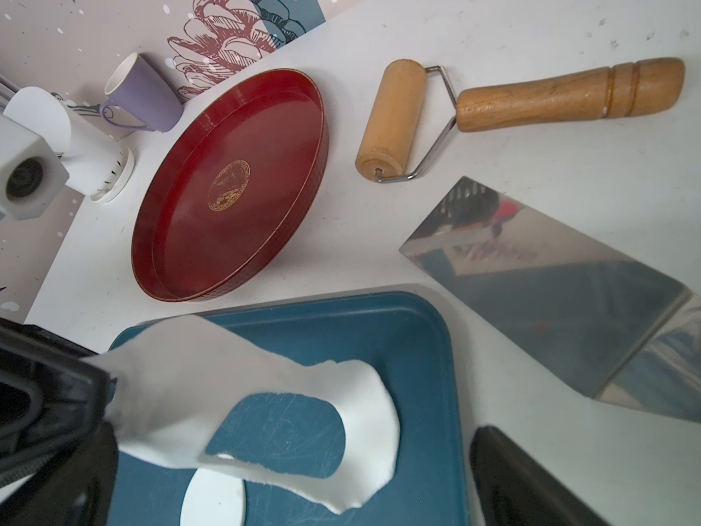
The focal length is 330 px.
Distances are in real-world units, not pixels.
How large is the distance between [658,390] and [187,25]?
0.64m

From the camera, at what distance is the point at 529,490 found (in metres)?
0.07

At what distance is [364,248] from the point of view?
10.93 inches

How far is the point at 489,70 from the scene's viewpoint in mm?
294

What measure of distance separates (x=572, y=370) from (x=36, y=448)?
223 mm

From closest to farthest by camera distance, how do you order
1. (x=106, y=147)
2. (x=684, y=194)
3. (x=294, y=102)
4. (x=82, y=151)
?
1. (x=684, y=194)
2. (x=294, y=102)
3. (x=82, y=151)
4. (x=106, y=147)

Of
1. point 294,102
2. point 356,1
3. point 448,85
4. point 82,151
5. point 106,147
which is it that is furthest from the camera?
point 106,147

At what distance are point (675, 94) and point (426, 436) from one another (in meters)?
0.23

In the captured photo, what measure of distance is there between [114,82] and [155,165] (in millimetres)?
145

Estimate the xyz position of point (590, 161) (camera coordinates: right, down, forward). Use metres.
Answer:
(0.149, -0.060, 0.229)

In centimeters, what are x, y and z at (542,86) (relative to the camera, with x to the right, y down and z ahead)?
(12.2, -10.7, 23.0)

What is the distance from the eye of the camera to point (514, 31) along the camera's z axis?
29.9 centimetres

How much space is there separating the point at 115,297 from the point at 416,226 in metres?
0.41

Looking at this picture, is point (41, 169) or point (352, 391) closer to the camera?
point (41, 169)

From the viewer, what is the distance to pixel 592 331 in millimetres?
194

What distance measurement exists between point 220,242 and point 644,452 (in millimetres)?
353

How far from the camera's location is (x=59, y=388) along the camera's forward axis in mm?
75

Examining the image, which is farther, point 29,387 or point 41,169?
point 41,169

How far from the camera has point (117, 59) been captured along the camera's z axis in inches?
20.87

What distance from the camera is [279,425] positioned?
24.1 centimetres

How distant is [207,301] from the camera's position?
33.5 cm

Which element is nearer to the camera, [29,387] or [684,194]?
[29,387]

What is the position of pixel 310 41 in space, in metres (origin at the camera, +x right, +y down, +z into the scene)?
(-0.059, -0.291, 0.457)
